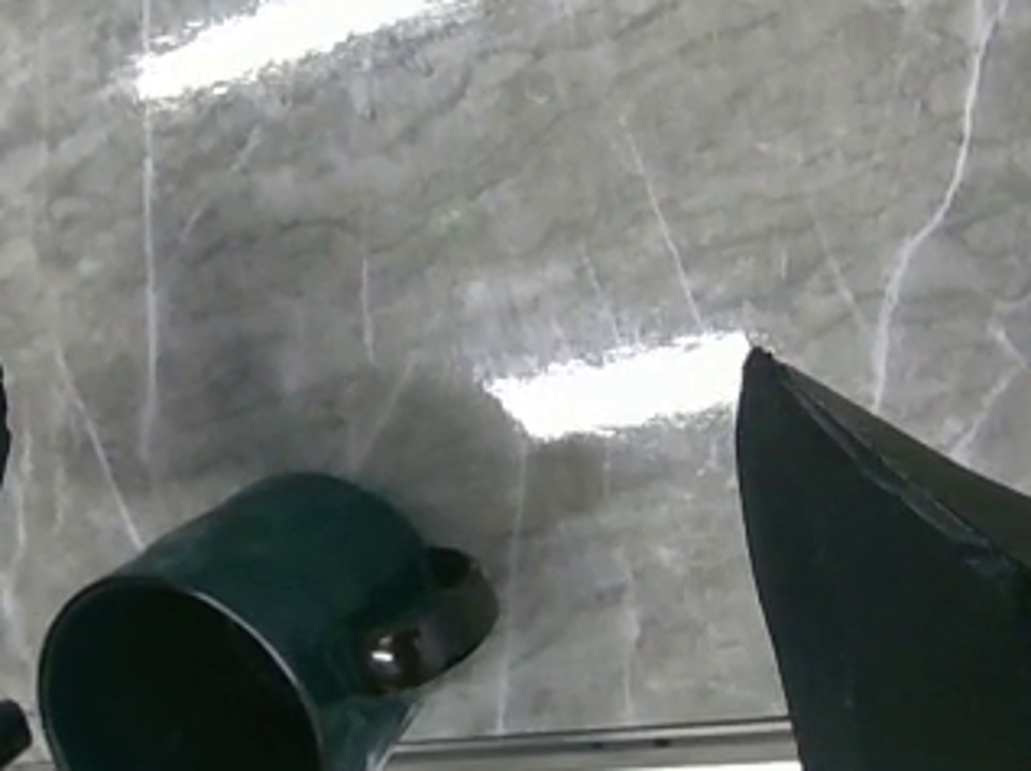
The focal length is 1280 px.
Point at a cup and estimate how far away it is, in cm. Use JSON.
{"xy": [241, 675], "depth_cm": 39.6}
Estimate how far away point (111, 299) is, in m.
0.41
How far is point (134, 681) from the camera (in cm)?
37.2
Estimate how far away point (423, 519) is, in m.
0.38
